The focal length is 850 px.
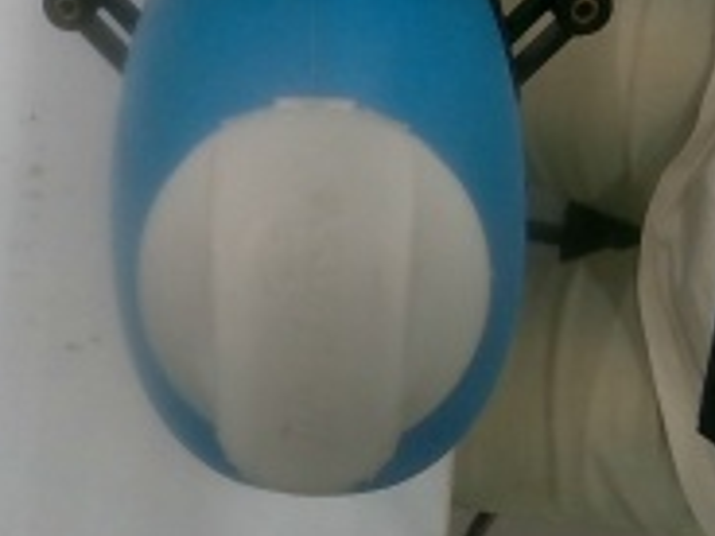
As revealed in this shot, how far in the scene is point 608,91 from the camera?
0.498 meters

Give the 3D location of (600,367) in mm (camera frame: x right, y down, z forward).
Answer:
(136, 55, 505)

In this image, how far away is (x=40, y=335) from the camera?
1.157ft

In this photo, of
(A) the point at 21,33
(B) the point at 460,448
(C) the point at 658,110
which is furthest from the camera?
(B) the point at 460,448

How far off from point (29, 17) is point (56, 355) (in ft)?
0.480

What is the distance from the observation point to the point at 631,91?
0.493 m

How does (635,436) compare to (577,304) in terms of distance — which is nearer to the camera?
(635,436)

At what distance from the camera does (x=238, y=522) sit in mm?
366

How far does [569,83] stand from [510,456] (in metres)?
0.221

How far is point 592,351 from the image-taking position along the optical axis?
50.9 cm

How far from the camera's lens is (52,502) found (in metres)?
0.358

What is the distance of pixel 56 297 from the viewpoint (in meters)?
0.352

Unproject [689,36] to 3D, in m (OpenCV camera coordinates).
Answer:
(0.181, -0.128, 0.480)

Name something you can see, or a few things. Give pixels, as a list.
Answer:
- white cap (312, 312)

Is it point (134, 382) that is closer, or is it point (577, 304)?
point (134, 382)

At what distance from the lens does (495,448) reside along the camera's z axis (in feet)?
1.702

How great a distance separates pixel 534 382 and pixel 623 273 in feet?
0.294

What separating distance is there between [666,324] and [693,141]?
0.101m
